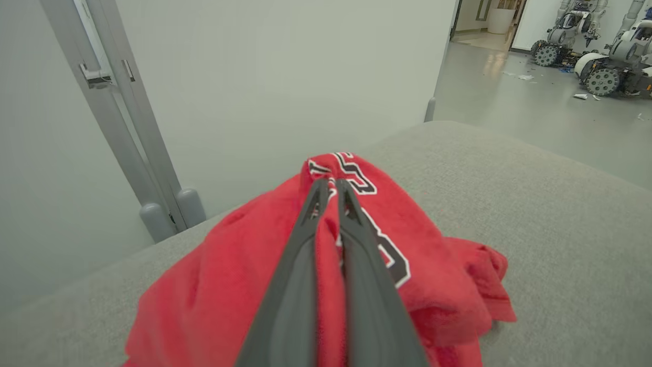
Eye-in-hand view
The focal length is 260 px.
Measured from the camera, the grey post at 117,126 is 16 inches away.
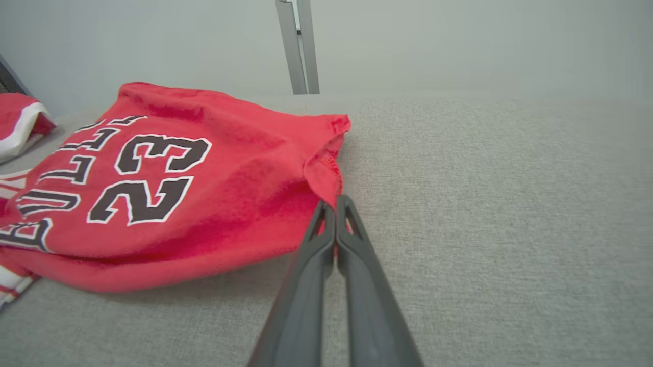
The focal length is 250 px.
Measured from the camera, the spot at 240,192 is 6 inches away.
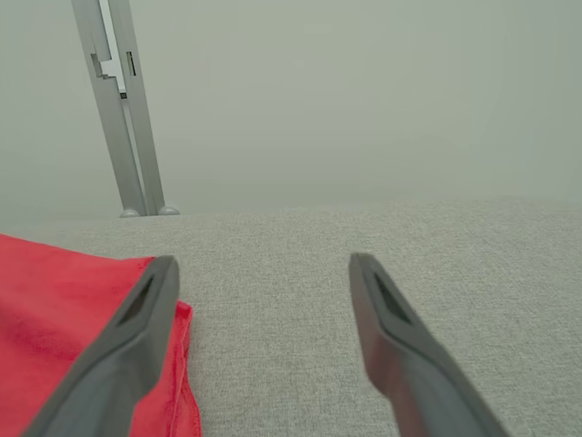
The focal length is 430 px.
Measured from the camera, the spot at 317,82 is 26 inches away.
